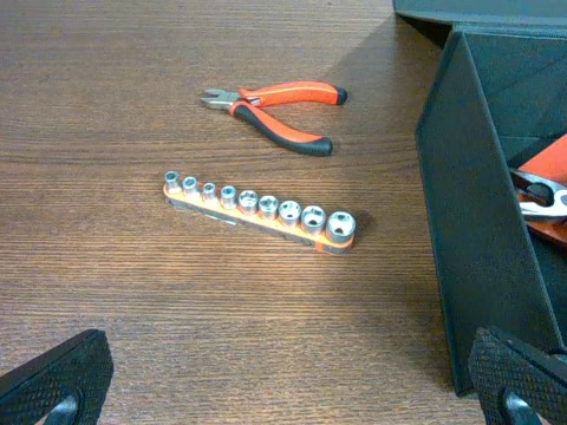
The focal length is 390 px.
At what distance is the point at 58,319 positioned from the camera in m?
0.209

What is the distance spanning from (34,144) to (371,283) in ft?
0.838

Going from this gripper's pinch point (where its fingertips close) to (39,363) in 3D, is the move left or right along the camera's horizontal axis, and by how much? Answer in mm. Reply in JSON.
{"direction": "left", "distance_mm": 48}

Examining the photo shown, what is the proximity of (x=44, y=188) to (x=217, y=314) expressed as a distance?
0.152 metres

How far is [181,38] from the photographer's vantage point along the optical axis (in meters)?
0.353

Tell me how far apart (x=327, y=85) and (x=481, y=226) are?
169 millimetres

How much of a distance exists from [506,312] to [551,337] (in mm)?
26

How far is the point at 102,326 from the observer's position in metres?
0.207

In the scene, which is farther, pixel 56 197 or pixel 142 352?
pixel 56 197

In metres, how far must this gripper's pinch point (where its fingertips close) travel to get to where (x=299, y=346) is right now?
0.110

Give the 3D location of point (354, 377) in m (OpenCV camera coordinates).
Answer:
(0.036, 0.083, 0.190)

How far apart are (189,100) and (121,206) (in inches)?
4.15

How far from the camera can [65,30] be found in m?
0.362

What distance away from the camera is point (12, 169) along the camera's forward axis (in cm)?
26.8

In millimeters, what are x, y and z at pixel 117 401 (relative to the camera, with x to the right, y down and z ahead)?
(-80, 92, 186)

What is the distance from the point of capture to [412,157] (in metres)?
0.269

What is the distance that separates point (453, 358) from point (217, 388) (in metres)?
0.119

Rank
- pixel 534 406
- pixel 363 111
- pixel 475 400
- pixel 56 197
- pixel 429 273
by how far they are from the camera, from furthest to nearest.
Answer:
pixel 363 111, pixel 56 197, pixel 429 273, pixel 475 400, pixel 534 406

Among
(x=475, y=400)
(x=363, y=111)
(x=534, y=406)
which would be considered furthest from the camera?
(x=363, y=111)

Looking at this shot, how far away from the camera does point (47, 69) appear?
0.330 m

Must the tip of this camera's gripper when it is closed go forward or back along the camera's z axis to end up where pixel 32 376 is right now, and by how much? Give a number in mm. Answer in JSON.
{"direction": "back", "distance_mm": 26}

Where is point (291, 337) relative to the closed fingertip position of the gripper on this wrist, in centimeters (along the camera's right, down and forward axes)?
(0.3, 3.2, 10.7)

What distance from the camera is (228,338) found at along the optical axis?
20.2 centimetres

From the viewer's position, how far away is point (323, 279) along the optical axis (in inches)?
8.65

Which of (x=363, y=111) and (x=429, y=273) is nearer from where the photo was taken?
(x=429, y=273)

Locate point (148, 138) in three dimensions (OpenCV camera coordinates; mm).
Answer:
(-99, -54, 283)

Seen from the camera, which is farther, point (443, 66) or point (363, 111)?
point (363, 111)
